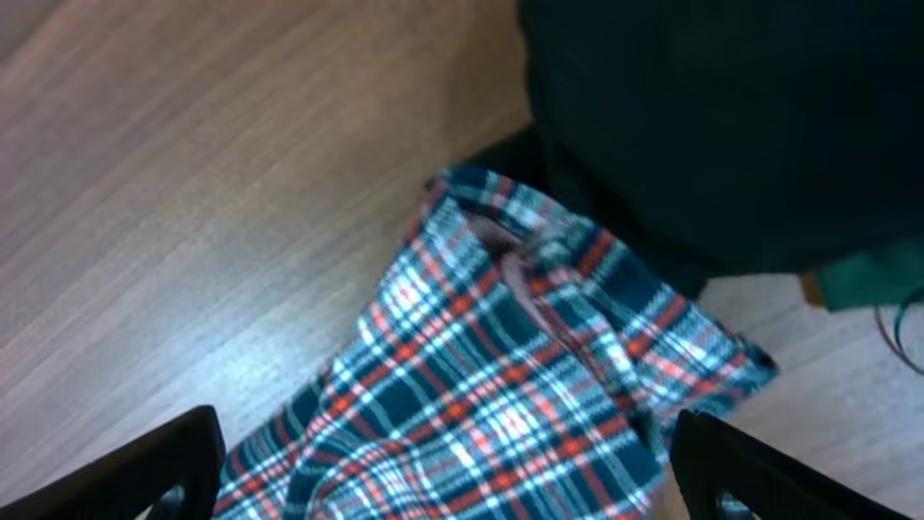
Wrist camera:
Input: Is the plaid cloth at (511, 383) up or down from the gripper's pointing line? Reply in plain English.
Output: To aim directly at the plaid cloth at (511, 383), the end effector must shift, in its own frame, down.
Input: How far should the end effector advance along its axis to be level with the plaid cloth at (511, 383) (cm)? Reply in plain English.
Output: Only counting the approach direction, the plaid cloth at (511, 383) is forward of the fingertip plane by 8.2 cm.
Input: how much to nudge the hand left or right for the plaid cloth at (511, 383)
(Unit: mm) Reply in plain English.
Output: The horizontal offset in the image from the tool tip to the plaid cloth at (511, 383) is 22 mm to the right.
